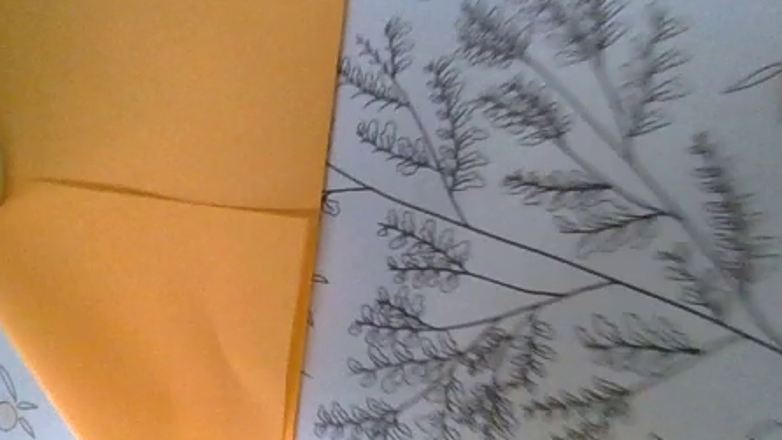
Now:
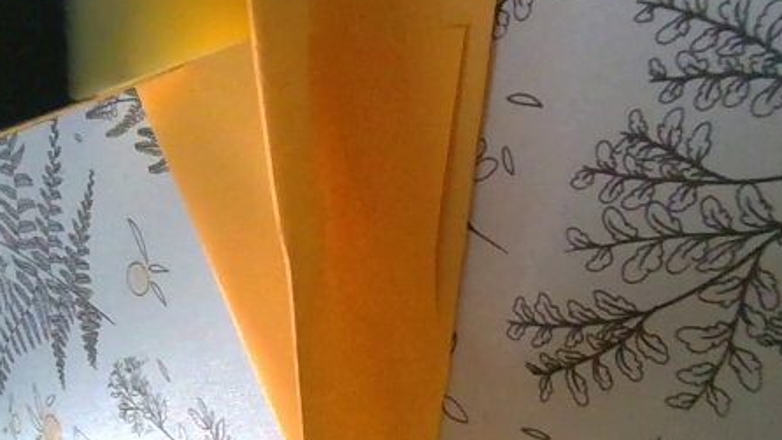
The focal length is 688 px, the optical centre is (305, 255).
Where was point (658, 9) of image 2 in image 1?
[389, 229]
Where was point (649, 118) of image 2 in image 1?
[389, 291]
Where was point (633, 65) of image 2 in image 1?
[379, 260]
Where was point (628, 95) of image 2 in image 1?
[377, 278]
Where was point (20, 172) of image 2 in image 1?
out of view
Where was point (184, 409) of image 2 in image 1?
out of view
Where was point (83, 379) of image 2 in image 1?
out of view
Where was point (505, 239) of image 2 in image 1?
[310, 368]
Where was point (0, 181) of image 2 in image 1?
out of view
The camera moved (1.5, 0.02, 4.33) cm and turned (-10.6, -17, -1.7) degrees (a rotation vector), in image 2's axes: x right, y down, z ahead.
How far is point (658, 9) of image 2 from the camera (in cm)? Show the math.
In image 1: (389, 229)
Lens distortion: small
With the camera's turn undone = (389, 229) rotated by (10.6, 17, 1.7) degrees = (619, 96)
Parallax in y = 96 - 9 = 87 px
Pixels from centre = 96 - 255 = -159 px
Depth = (focal length × move down - pixels from centre × move ahead) / parallax = (688 × 0.02 - (-159) × 4.33) / 87 = (13.76 - (-688.47)) / 87 = 702.23 / 87 = 8.1 cm
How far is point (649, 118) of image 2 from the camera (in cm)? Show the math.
In image 1: (389, 291)
Lens distortion: small
With the camera's turn undone = (389, 291) rotated by (10.6, 17, 1.7) degrees = (614, 166)
Parallax in y = 166 - 118 = 48 px
Pixels from centre = 166 - 255 = -89 px
Depth = (focal length × move down - pixels from centre × move ahead) / parallax = (688 × 0.02 - (-89) × 4.33) / 48 = (13.76 - (-385.37)) / 48 = 399.13 / 48 = 8.3 cm
